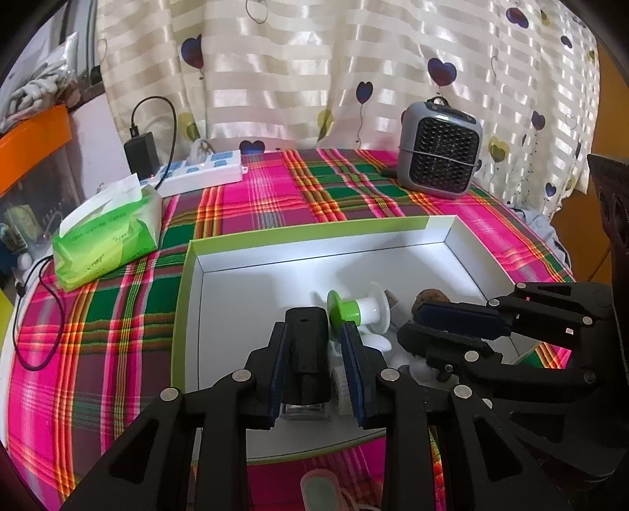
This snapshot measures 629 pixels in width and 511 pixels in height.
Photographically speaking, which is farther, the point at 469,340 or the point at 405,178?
the point at 405,178

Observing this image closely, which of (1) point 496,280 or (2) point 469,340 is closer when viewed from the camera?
(2) point 469,340

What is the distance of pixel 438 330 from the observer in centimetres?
11.0

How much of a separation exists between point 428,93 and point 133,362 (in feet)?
1.98

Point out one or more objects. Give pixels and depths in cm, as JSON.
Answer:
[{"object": "grey mini fan", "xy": [440, 151], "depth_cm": 26.3}, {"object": "brown lumpy ball", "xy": [431, 297], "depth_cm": 14.7}, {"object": "green tissue pack", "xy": [108, 232], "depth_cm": 17.2}, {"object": "white power strip", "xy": [201, 171], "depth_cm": 28.5}]

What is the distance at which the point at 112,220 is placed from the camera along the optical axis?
0.579 feet

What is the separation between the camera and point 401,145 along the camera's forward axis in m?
0.28

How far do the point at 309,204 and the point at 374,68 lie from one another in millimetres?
288

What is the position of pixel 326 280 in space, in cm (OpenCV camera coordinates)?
(0.9, 1.1, 18.7)

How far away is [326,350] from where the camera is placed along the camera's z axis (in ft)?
0.41

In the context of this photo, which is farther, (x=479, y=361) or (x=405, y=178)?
(x=405, y=178)

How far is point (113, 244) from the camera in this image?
0.556 ft

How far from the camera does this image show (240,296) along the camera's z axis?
0.17 metres

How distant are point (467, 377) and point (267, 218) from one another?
0.23 metres

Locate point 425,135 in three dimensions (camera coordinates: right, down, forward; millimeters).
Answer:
(143, -169, 255)

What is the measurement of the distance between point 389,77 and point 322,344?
0.45 m

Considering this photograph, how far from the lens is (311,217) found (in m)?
0.25

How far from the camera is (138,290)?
17.0 cm
